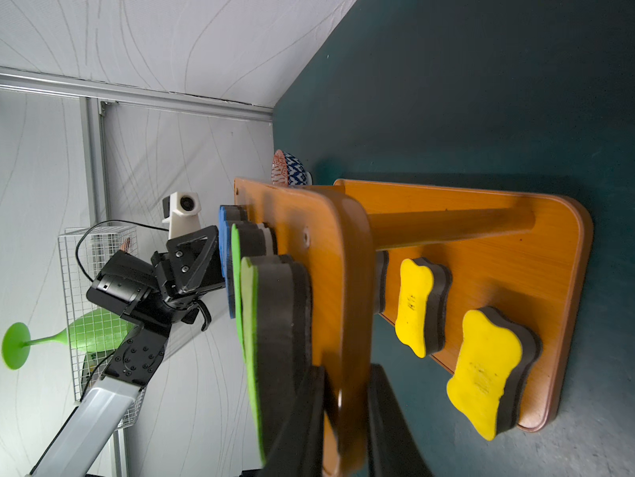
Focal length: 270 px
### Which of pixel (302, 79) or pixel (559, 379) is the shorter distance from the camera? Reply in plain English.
Pixel (559, 379) is nearer.

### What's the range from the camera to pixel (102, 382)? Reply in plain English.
Somewhere near 15.1 inches.

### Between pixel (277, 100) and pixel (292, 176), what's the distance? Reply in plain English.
Just about 12.9 inches.

